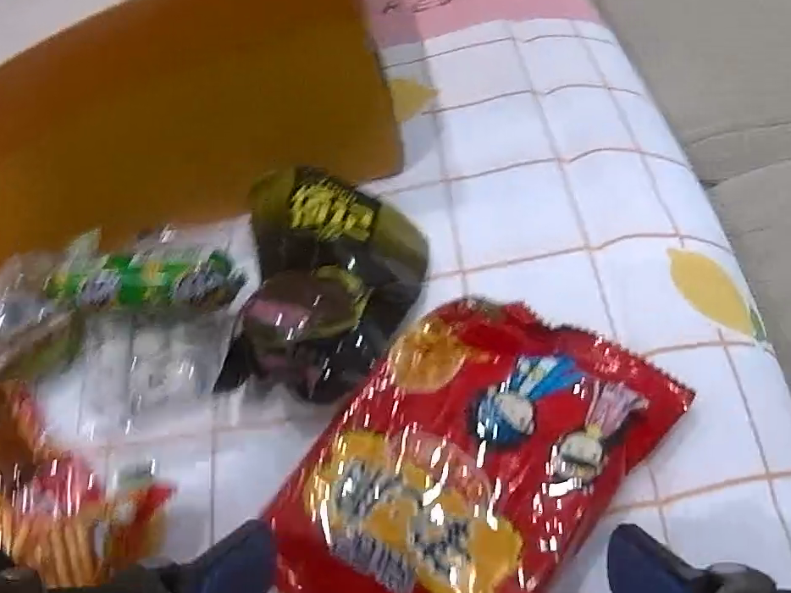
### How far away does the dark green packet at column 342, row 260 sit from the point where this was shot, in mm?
220 mm

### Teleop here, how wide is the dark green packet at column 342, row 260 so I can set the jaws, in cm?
5.5 cm

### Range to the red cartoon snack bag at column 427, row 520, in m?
0.163 m

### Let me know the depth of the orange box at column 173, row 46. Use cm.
18.4 cm

